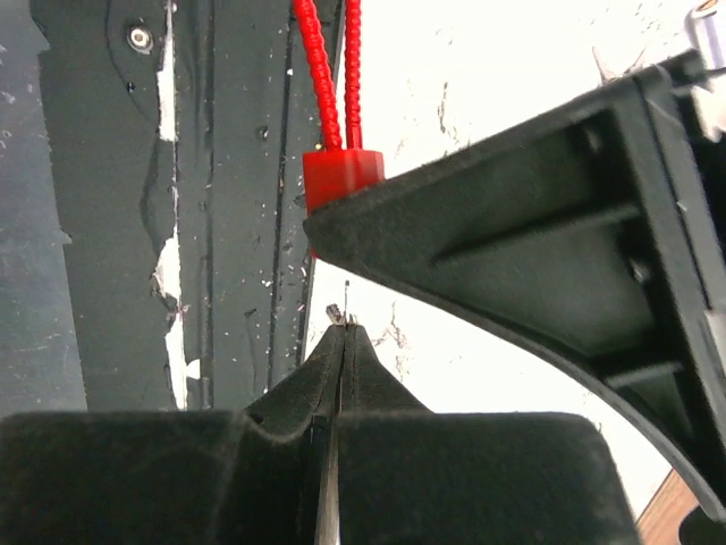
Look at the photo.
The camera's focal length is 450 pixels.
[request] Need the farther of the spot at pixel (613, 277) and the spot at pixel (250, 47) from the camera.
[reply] the spot at pixel (250, 47)
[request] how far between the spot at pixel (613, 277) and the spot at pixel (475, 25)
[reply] 21.6 centimeters
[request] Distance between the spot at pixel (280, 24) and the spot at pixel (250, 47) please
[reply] 2.1 centimeters
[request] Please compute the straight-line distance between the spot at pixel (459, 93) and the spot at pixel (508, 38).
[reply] 4.3 centimeters
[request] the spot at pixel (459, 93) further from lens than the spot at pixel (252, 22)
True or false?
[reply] true
